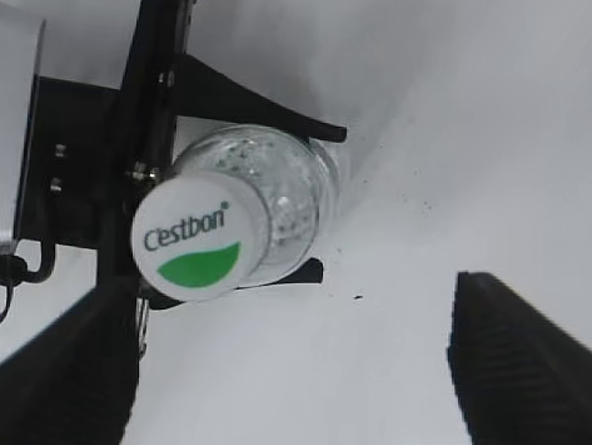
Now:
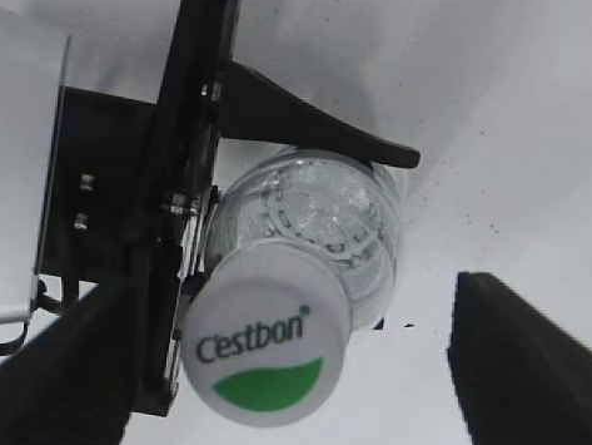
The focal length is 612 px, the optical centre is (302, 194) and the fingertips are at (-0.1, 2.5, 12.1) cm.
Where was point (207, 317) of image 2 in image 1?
[150, 215]
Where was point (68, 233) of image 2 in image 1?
[44, 196]
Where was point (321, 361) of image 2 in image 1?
[238, 245]
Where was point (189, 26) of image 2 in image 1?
[148, 26]
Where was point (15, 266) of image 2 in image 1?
[1, 197]
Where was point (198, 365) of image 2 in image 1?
[145, 253]
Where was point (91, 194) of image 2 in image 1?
[65, 162]
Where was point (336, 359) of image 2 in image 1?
[250, 245]
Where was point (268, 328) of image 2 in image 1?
[198, 220]
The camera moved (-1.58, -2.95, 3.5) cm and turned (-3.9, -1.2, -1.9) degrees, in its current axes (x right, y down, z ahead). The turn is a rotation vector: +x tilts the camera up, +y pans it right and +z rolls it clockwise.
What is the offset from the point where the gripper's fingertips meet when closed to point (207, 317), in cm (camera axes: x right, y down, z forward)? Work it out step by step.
Same point in image 1: (150, 215)
Lens distortion: small
Corrected for the turn = (150, 215) rotated by (3.9, 1.2, 1.9) degrees = (164, 169)
Parallax in y = 169 - 317 = -148 px
Pixels from centre = 169 - 194 = -25 px
Depth = (focal length * move down - pixels from centre * move ahead) / parallax = (612 * (-2.95) - (-25) * 3.5) / (-148) = (-1805.4 - (-87.5)) / (-148) = -1717.9 / (-148) = 11.6 cm
Right of the camera = (x - centre x) * depth / focal length = (207 - 302) * 11.6 / 612 = -1.8 cm
Down from the camera = (y - centre y) * depth / focal length = (317 - 194) * 11.6 / 612 = 2.3 cm
From the fingertips = (right, down, depth) - fingertips = (-1.8, 2.3, 11.6) - (-0.1, 2.5, 12.1) = (-1.7, -0.2, -0.5) cm
Would closing now pinch that exact spot? yes
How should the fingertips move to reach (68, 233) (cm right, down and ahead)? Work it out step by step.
Same point in image 1: (44, 196)
Lens distortion: small
Corrected for the turn = (44, 196) rotated by (3.9, 1.2, 1.9) degrees = (59, 146)
Parallax in y = 146 - 233 = -87 px
Pixels from centre = 146 - 194 = -48 px
Depth = (focal length * move down - pixels from centre * move ahead) / parallax = (612 * (-2.95) - (-48) * 3.5) / (-87) = (-1805.4 - (-168)) / (-87) = -1637.4 / (-87) = 18.8 cm
Right of the camera = (x - centre x) * depth / focal length = (68 - 302) * 18.8 / 612 = -7.2 cm
Down from the camera = (y - centre y) * depth / focal length = (233 - 194) * 18.8 / 612 = 1.2 cm
From the fingertips = (right, down, depth) - fingertips = (-7.2, 1.2, 18.8) - (-0.1, 2.5, 12.1) = (-7.1, -1.3, 6.7) cm
Would closing now pinch that exact spot? no
